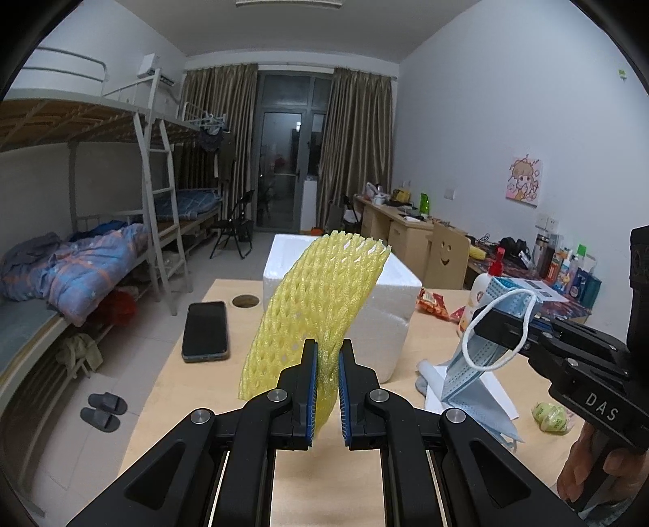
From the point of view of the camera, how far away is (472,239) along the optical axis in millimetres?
1381

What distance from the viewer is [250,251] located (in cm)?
300.7

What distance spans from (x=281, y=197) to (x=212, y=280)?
1996mm

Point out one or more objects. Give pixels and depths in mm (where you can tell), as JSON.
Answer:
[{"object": "black phone", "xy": [205, 330], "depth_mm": 384}, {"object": "mask", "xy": [466, 365]}, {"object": "wooden table", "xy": [194, 389], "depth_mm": 283}, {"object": "yellow foam net sleeve", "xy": [316, 300]}, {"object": "white foam box", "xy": [389, 300], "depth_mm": 272}]

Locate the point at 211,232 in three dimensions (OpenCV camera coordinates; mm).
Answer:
(-1592, -699, 3190)

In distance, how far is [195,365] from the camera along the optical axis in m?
0.323

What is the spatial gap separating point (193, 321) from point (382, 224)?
236.3 centimetres

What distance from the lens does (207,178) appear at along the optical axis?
318.2 cm

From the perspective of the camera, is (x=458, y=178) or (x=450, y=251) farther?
(x=458, y=178)

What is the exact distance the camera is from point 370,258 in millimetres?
132

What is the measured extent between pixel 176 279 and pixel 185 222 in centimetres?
71.7

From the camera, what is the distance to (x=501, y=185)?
4.366 ft

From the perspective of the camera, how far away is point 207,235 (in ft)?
10.103

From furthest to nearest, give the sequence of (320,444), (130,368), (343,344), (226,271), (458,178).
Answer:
(226,271), (458,178), (130,368), (320,444), (343,344)

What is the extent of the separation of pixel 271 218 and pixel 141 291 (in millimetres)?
2476

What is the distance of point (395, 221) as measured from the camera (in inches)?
77.30

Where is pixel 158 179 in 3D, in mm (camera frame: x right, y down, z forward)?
(-2382, -1465, 2757)

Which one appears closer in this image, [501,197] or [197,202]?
[501,197]
